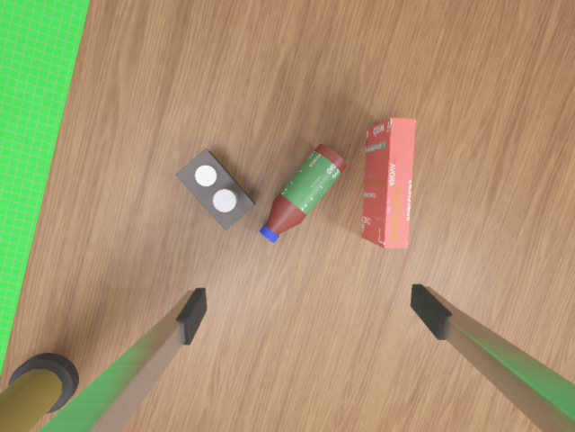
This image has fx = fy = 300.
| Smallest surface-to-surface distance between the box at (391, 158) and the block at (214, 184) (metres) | 0.181 |
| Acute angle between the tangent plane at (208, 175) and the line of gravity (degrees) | 89 |
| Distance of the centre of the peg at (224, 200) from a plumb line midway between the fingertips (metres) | 0.075 |
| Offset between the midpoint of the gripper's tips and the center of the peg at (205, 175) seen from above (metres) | 0.116 |
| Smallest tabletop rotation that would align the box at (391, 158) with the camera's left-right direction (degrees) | 89 |
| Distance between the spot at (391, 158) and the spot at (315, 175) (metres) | 0.105 |
